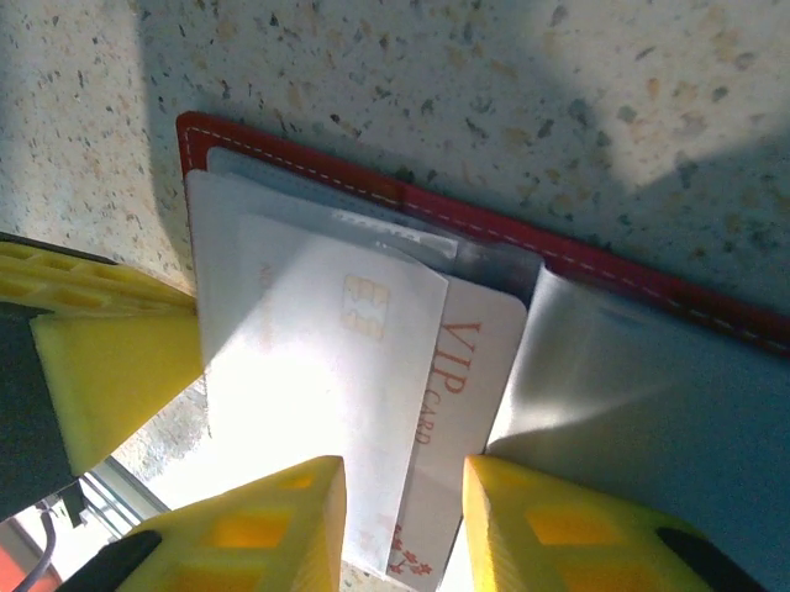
In the camera view, which way is the pinkish VIP card at pixel [475, 358] from the pale white chip card at pixel [321, 370]: left or right?
right
Which is it in the photo: is the open holder at pixel [370, 185] up or down from the pale white chip card at pixel [321, 370]?
up
Along the camera's axes, how far is it from the pinkish VIP card at pixel [475, 358] to the open holder at pixel [370, 185] in each of left/right, up/down and forward/back? (Unit: mm) Positive means left and up and forward.
(18, 30, 3)
